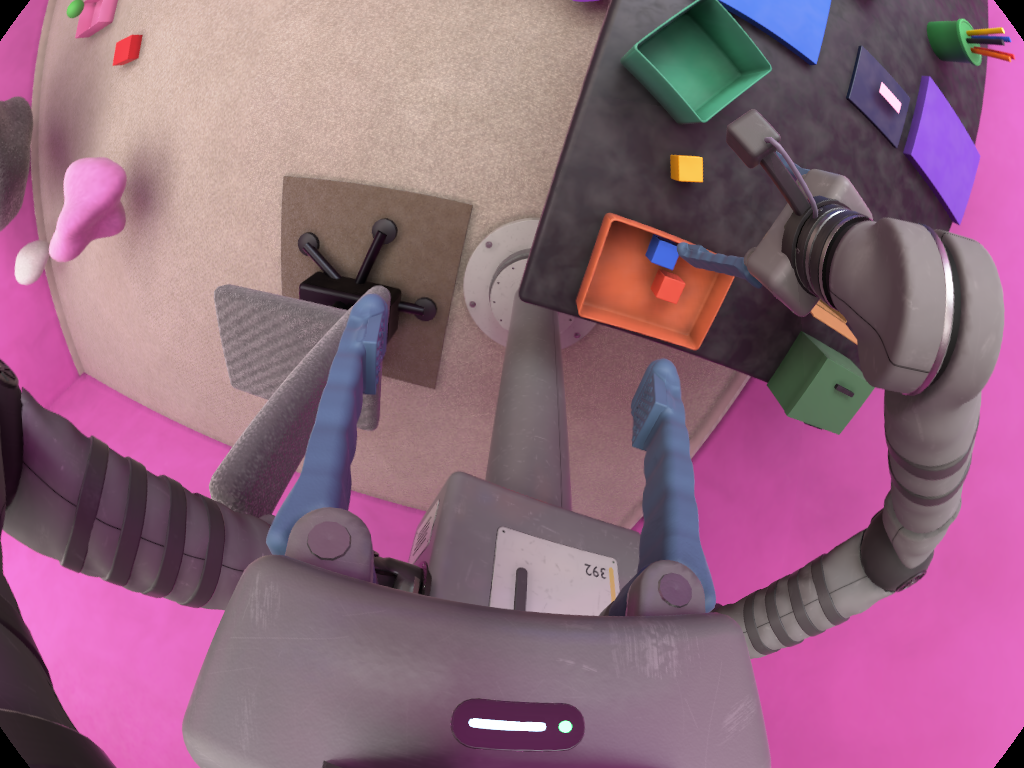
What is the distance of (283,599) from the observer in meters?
0.043

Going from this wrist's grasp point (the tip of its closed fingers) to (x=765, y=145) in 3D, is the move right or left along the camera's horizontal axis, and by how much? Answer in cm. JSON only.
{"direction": "right", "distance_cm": 13.1}

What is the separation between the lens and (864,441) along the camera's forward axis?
2.554 ft

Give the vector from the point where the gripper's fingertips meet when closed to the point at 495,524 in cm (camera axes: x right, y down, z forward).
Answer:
(-2.2, 18.1, 24.1)

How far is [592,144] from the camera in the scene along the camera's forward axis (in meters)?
0.443

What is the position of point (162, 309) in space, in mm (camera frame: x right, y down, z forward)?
(-2112, -450, 1505)

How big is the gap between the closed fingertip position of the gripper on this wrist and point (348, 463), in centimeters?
10.1

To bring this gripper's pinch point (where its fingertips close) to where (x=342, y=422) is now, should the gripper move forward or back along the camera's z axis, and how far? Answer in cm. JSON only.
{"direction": "back", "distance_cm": 7.8}

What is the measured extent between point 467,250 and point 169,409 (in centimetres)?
270.5

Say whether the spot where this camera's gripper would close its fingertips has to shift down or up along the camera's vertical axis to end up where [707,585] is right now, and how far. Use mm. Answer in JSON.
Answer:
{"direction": "down", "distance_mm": 66}

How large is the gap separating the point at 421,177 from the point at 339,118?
0.411 meters

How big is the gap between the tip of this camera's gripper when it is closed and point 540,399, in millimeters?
537

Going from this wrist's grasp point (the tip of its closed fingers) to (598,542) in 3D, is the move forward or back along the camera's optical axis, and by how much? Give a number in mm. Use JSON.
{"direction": "forward", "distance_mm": 291}

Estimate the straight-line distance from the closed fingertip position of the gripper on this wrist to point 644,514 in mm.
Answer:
95

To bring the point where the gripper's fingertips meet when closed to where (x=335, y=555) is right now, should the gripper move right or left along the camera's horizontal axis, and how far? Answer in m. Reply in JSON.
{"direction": "left", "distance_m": 0.037}

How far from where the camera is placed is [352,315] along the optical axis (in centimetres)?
14.7

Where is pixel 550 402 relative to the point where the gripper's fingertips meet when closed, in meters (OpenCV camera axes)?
(0.072, 0.051, 0.538)

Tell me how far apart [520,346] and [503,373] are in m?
0.083

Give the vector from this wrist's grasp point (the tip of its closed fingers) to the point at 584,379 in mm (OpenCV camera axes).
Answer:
(317, -5, 1438)

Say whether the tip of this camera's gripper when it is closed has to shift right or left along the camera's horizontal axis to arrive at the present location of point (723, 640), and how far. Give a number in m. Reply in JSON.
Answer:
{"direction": "right", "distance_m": 0.038}
